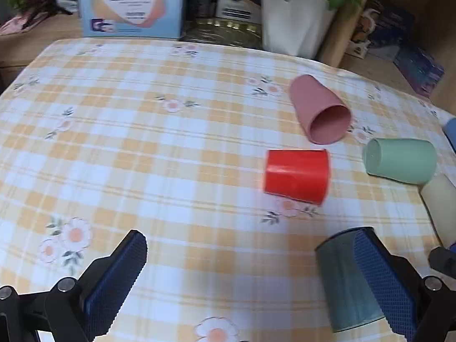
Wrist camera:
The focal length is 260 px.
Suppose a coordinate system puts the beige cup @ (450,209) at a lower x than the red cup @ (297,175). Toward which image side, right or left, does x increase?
left
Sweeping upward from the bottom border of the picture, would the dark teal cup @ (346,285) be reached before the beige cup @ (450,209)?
yes
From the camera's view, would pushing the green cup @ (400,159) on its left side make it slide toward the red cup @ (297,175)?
no
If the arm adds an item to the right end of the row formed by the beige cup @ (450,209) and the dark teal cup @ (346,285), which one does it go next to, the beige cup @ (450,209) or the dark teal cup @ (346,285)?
the beige cup
